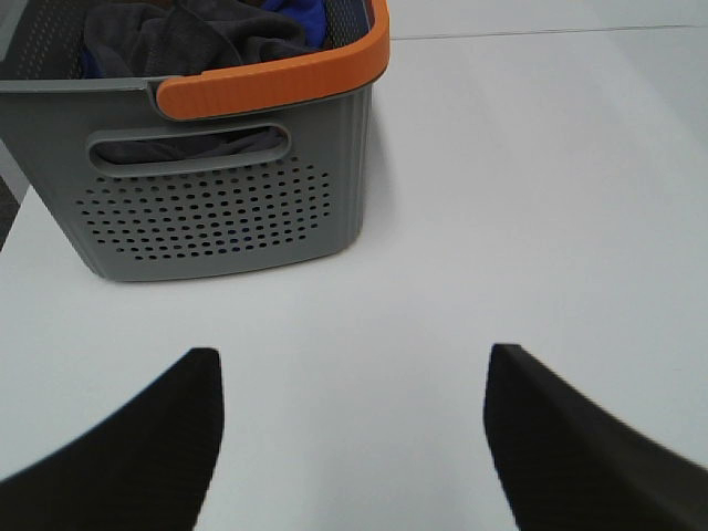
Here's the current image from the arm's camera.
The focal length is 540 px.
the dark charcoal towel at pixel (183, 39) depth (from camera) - 45.0 cm
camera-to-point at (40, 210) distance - 49.7 cm
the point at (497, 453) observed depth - 11.3 cm
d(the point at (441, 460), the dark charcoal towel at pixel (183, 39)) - 37.6 cm
